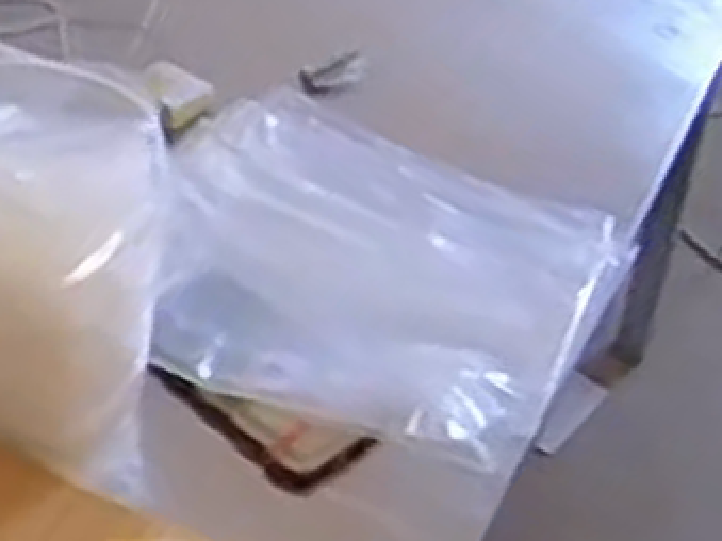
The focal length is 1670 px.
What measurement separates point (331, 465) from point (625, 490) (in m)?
0.714

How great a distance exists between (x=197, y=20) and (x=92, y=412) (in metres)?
0.725

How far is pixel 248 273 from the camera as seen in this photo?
1.052 metres

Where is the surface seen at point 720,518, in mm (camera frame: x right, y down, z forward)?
(343, 237, 1595)

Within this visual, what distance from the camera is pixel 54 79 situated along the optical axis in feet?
2.777

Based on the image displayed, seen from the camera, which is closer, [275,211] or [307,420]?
[307,420]

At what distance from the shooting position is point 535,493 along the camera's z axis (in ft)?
5.186

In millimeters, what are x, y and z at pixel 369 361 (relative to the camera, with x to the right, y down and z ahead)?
(5, 54, 1004)

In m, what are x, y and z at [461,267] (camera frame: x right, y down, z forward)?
(0.065, -0.002, 1.075)

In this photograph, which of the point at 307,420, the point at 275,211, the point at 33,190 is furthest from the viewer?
the point at 275,211

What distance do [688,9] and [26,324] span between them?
0.759 metres

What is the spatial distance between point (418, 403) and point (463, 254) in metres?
0.159

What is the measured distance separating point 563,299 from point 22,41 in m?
0.456

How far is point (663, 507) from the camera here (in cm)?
160.3

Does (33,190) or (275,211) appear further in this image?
(275,211)

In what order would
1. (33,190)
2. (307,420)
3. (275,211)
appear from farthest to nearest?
(275,211) → (307,420) → (33,190)

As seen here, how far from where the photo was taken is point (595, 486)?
1.607 m

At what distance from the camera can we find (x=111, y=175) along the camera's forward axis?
0.799 m

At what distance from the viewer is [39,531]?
861mm

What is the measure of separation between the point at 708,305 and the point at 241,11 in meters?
0.587

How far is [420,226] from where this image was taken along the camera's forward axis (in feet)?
3.623

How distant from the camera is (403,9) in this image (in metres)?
1.536
